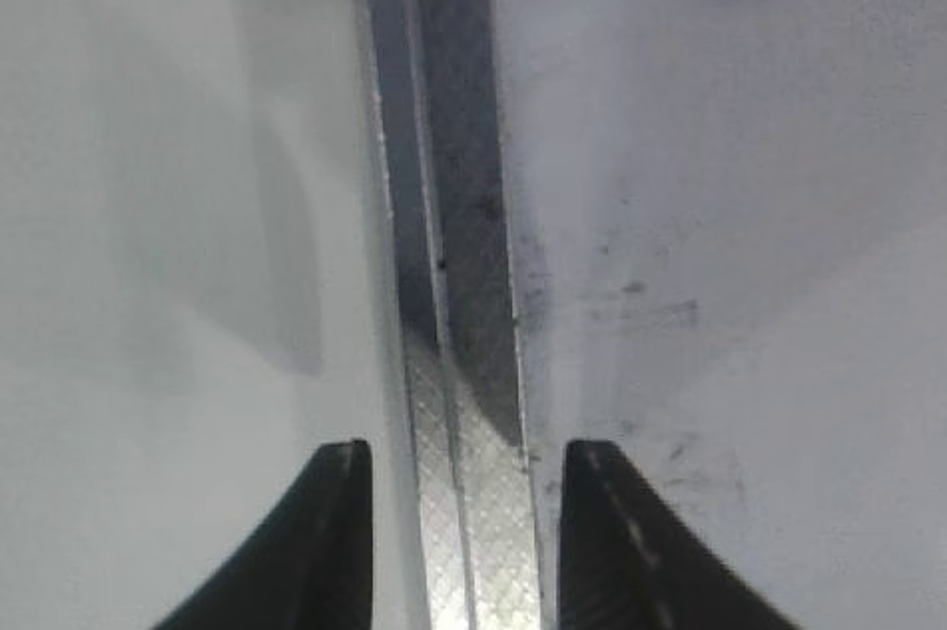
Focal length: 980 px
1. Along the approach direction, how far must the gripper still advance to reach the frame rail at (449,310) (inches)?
Roughly 0.8 in
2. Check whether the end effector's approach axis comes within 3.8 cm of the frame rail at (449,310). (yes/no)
Yes
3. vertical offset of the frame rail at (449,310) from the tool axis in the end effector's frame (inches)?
Up 0.9 in
